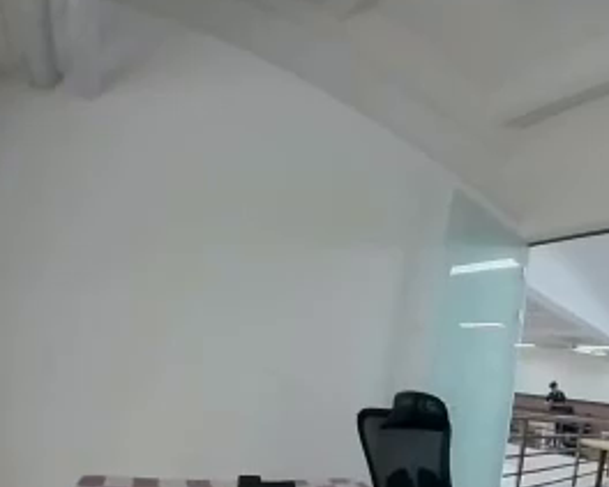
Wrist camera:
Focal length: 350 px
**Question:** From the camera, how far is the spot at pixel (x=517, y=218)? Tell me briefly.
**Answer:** Around 2.43 m.

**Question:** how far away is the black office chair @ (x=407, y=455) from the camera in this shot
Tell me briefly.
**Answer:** 1.27 m from the camera.

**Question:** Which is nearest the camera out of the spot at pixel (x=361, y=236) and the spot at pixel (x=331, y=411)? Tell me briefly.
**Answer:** The spot at pixel (x=331, y=411), by the look of it.

